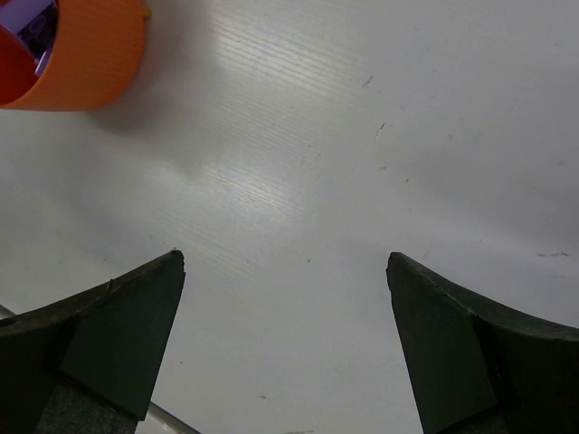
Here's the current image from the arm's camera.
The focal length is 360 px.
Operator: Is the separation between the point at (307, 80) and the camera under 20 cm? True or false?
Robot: False
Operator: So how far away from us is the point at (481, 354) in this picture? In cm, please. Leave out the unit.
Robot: 7.2
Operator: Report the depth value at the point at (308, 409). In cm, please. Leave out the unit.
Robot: 34.2
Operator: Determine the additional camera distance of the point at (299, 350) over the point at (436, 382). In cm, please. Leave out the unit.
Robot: 23.4
